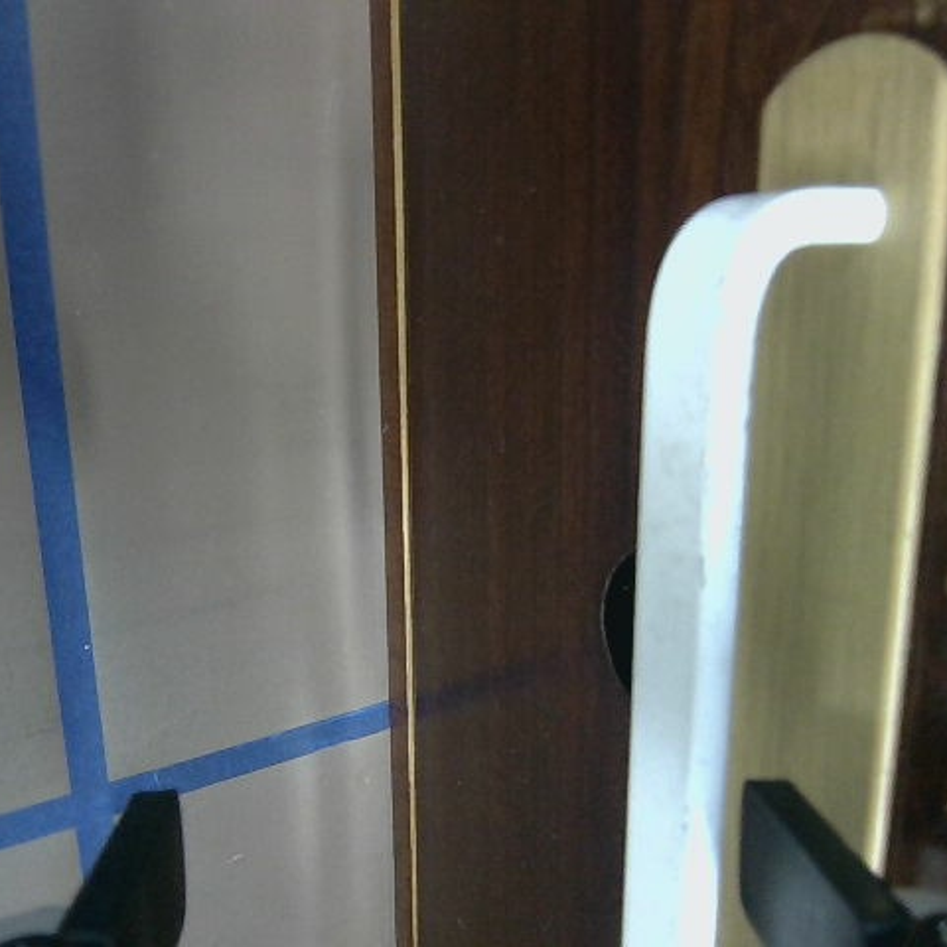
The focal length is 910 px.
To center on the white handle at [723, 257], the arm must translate right.
